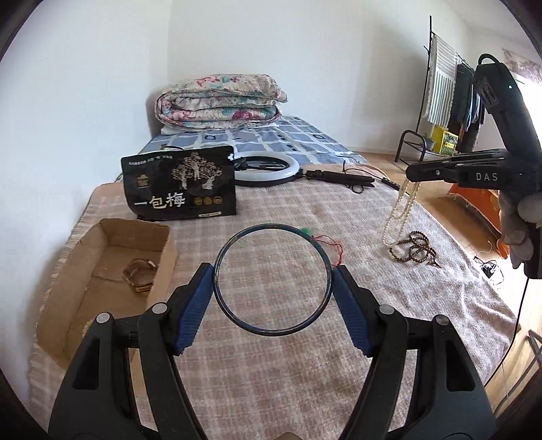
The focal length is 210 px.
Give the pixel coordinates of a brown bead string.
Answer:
[415,248]

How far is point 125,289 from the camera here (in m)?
0.252

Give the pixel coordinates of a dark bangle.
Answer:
(267,330)

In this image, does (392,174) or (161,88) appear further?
(392,174)

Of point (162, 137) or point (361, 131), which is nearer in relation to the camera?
point (162, 137)

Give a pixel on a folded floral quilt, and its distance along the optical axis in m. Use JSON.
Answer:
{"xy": [218, 101], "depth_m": 1.009}

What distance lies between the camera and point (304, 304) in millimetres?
278

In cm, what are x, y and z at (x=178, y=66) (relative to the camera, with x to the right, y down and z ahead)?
(-69.2, -108.5, 115.3)

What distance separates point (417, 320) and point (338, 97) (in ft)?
6.377

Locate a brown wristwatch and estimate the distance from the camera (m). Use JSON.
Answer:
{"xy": [139, 272], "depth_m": 0.280}

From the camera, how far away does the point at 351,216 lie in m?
0.463

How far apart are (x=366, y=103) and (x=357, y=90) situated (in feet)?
0.556

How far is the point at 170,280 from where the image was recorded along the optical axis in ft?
0.954

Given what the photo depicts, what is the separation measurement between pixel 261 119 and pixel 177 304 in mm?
1213

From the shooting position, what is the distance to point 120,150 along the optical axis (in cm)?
63.6

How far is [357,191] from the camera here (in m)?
0.563

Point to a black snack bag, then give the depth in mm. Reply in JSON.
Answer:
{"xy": [181, 182], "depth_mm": 382}

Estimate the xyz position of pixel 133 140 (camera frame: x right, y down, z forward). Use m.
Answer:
(-0.628, -0.332, 0.760)

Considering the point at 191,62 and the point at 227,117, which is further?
the point at 191,62

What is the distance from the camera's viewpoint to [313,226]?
1.388ft

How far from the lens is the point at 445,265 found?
1.094 feet

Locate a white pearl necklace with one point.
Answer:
(400,210)

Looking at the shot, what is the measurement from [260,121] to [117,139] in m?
0.797
